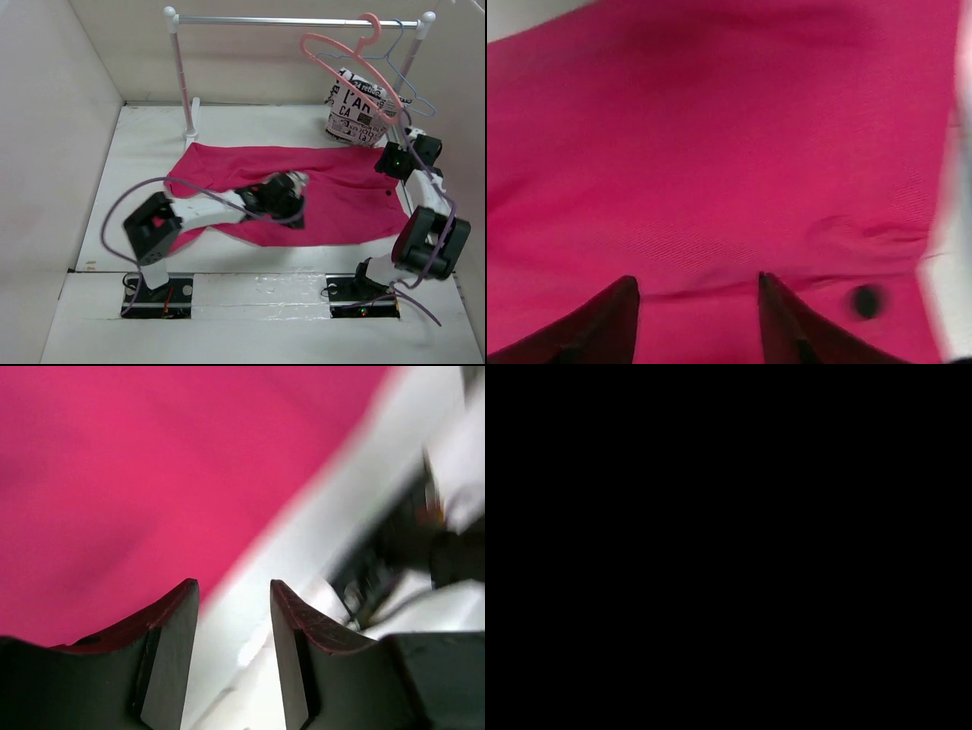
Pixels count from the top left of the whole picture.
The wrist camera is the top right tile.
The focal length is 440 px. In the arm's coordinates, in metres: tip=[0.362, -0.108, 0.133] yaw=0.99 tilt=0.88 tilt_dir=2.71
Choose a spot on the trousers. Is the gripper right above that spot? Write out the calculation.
Trousers: at (690, 126)
Where the gripper would land: (738, 259)
Error right in the image ≈ -0.027 m
Error up in the image ≈ 0.078 m
Image right, in the arm's axes = (cos(yaw), sin(yaw)) = (cos(0.99), sin(0.99)) = (0.549, 0.836)
Image up, in the arm's axes = (-sin(yaw), cos(yaw)) = (-0.836, 0.549)
Move = error right × image right + error up × image up = -0.027 × (0.549, 0.836) + 0.078 × (-0.836, 0.549) = (-0.080, 0.020) m
New position = tip + move = (0.362, -0.108) + (-0.080, 0.020) = (0.282, -0.088) m
Length of the move = √((-0.080)² + 0.020²) = 0.082 m
Lined up (within 0.02 m)? 0.082 ≥ 0.02, so no
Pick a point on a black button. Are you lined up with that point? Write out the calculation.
Black button: at (865, 301)
Where the gripper would land: (738, 259)
Error right in the image ≈ 0.071 m
Error up in the image ≈ -0.025 m
Image right, in the arm's axes = (cos(yaw), sin(yaw)) = (cos(0.99), sin(0.99)) = (0.549, 0.836)
Image up, in the arm's axes = (-sin(yaw), cos(yaw)) = (-0.836, 0.549)
Move = error right × image right + error up × image up = 0.071 × (0.549, 0.836) + (-0.025) × (-0.836, 0.549) = (0.060, 0.046) m
New position = tip + move = (0.362, -0.108) + (0.060, 0.046) = (0.422, -0.062) m
Length of the move = √(0.060² + 0.046²) = 0.076 m
Lined up (within 0.02 m)? 0.076 ≥ 0.02, so no
